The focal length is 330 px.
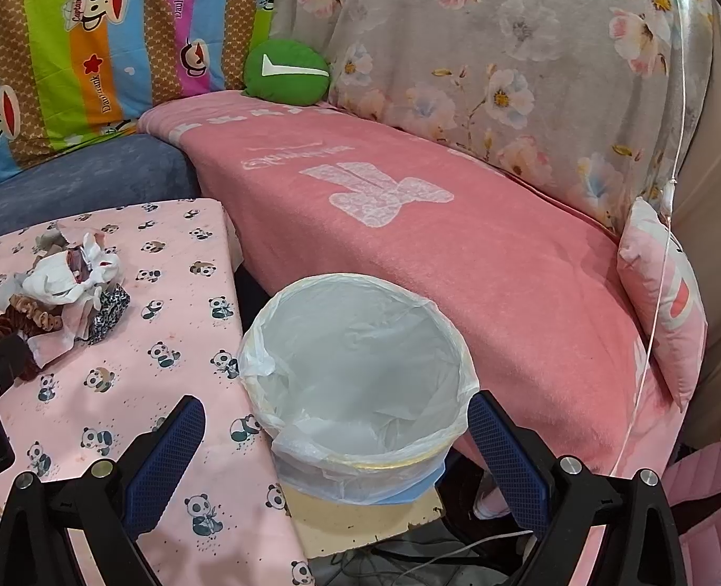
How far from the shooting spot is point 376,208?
1.689 feet

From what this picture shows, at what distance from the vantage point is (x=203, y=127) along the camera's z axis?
28.51 inches

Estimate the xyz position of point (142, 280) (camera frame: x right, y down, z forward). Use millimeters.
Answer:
(-280, -20, 354)

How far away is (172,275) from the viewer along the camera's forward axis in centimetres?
37.3

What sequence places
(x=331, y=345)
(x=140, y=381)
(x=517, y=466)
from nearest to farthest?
(x=517, y=466)
(x=140, y=381)
(x=331, y=345)

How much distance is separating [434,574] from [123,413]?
98.4 centimetres

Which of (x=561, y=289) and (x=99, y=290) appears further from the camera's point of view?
(x=561, y=289)

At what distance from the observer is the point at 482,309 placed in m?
0.390

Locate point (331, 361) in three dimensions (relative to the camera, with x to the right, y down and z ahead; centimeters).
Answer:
(-4.4, 10.4, 48.8)

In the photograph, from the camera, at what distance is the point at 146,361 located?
0.274 metres

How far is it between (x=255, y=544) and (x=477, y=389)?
0.846ft

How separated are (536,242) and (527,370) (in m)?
0.325

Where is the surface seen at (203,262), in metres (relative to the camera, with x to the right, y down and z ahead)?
(-0.209, -0.043, 0.402)

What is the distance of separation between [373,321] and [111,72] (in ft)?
3.582

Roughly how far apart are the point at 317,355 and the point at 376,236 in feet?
0.628

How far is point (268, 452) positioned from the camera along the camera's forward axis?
0.800ft

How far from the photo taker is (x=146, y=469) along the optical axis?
6.2cm

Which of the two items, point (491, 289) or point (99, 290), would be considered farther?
point (491, 289)

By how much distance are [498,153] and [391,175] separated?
454 millimetres

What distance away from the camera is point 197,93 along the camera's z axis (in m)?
0.948

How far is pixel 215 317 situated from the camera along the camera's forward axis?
13.30 inches

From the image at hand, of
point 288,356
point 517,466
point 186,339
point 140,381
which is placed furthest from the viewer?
point 288,356

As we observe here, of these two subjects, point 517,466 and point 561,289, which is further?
point 561,289
